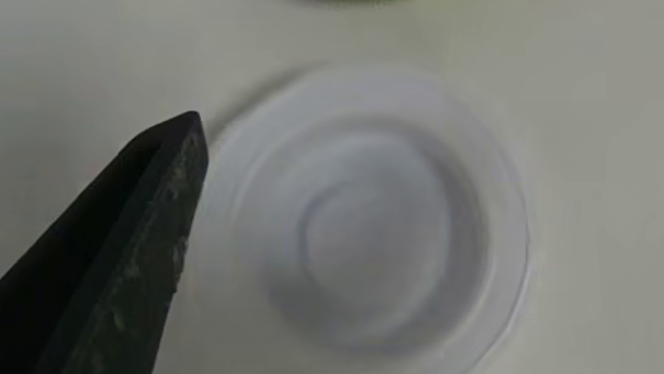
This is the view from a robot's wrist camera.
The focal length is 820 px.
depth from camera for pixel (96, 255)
96 mm
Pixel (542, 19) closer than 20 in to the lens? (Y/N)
Y
